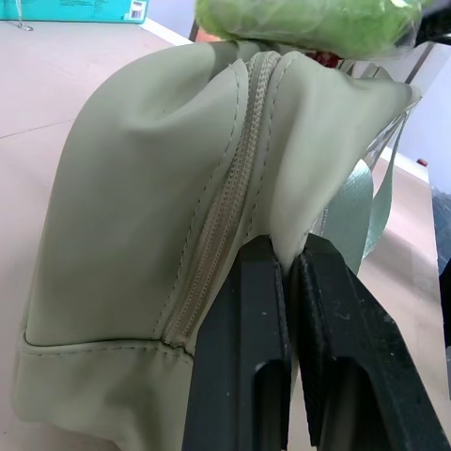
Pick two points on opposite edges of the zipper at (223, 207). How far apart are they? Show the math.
Real size ≈ 8.8 cm
Edges: (180, 344), (273, 51)
Size in pixels = √((273 - 180)² + (344 - 51)²) = 307 px
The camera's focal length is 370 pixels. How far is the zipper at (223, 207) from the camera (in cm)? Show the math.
Depth = focal length × real size / size in pixels = 370 × 8.8 / 307 = 10.6 cm
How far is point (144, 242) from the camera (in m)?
0.099
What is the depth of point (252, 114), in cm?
9.6
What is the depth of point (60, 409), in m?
0.117
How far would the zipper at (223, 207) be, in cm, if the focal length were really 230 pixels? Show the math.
Depth = focal length × real size / size in pixels = 230 × 8.8 / 307 = 6.6 cm
